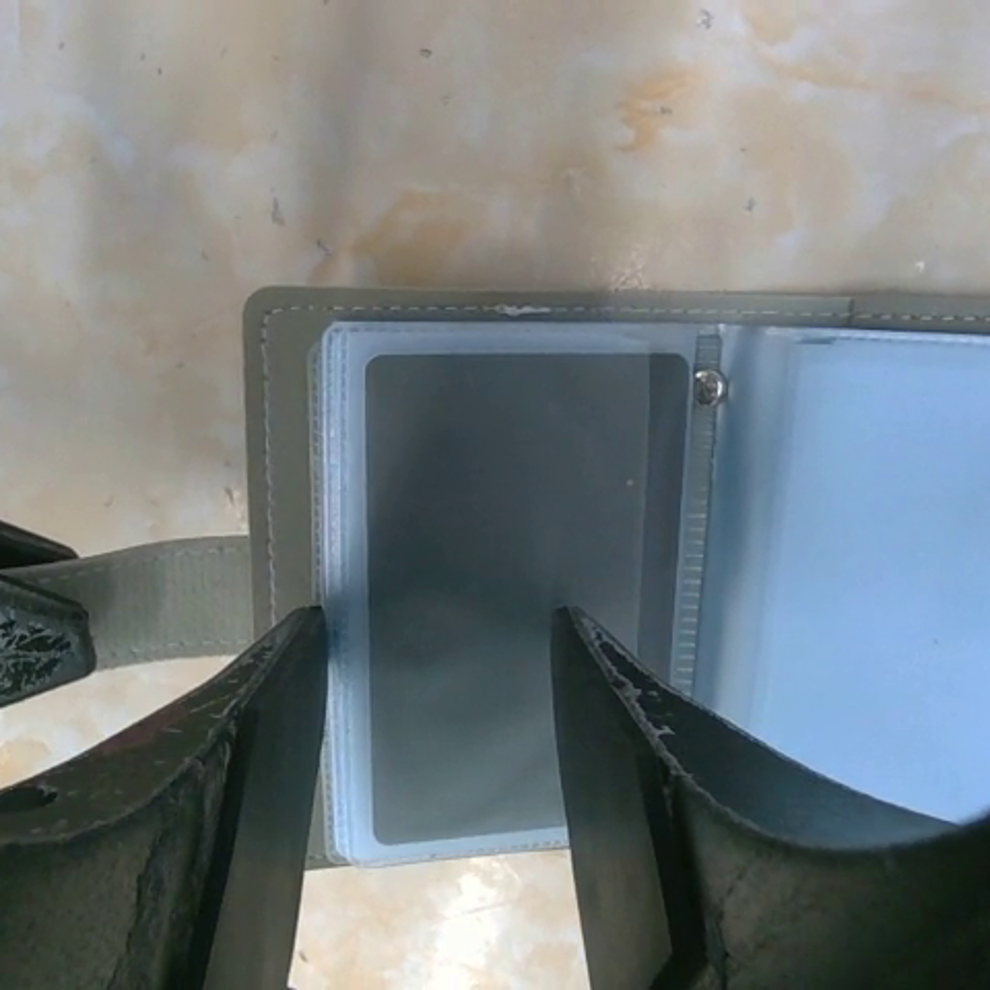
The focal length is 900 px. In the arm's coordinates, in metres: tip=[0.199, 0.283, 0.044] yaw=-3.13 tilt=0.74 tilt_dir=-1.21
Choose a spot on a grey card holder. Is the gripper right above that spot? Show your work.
Grey card holder: pixel (883, 500)
Spot straight below the gripper: (442, 620)
Offset right in the picture ≈ 0.070 m
Offset up in the picture ≈ 0.021 m
Picture right, in the arm's axes = (cos(yaw), sin(yaw)) = (cos(-3.13), sin(-3.13)) = (-1.000, -0.012)
Picture up, in the arm's axes = (-sin(yaw), cos(yaw)) = (0.012, -1.000)
Move = offset right × picture right + offset up × picture up = 0.070 × (-1.000, -0.012) + 0.021 × (0.012, -1.000) = (-0.070, -0.022) m
Goal = tip + move = (0.199, 0.283) + (-0.070, -0.022) = (0.129, 0.261) m
Length of the move = √((-0.070)² + (-0.022)²) = 0.073 m
Lined up (within 0.02 m)? 0.073 ≥ 0.02, so no
